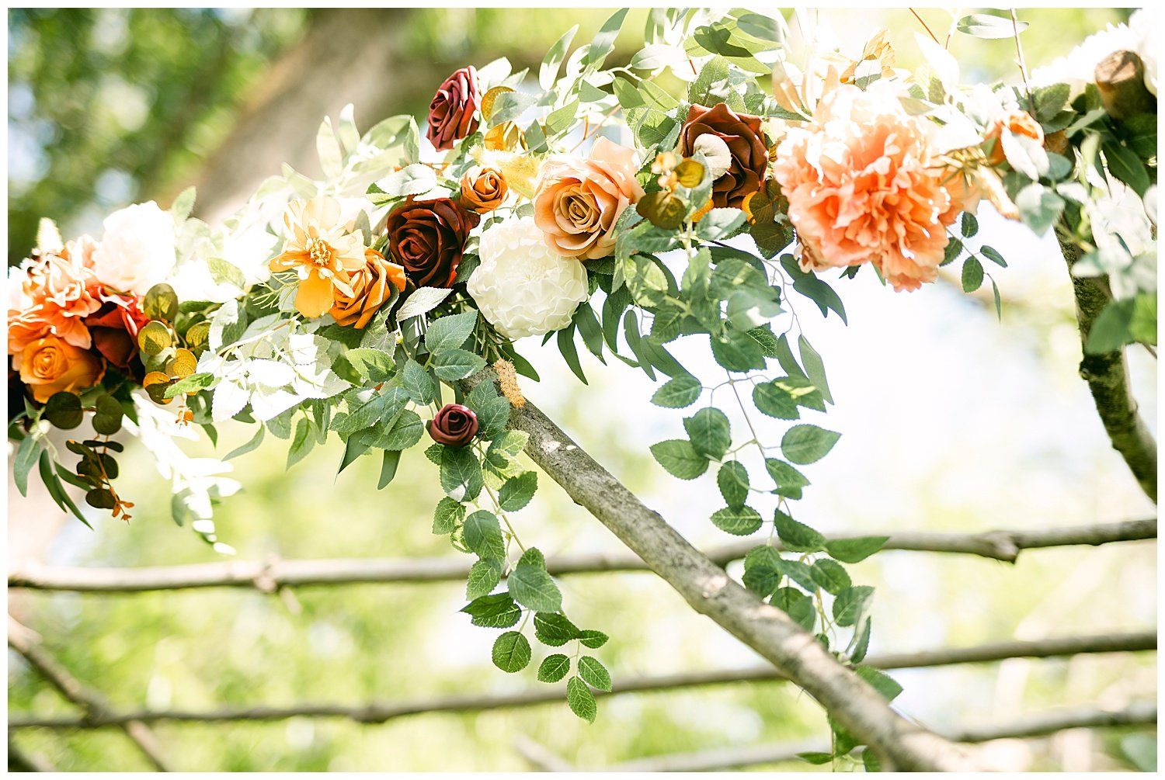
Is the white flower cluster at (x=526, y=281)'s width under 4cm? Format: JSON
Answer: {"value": false}
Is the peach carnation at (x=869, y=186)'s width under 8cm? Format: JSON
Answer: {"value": false}
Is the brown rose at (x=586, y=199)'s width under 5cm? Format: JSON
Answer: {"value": false}
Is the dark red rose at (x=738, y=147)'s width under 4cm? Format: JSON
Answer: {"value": false}
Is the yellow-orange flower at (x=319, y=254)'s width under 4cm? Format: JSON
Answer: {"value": false}
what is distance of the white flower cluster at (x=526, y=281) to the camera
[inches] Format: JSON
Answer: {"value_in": 27.7}
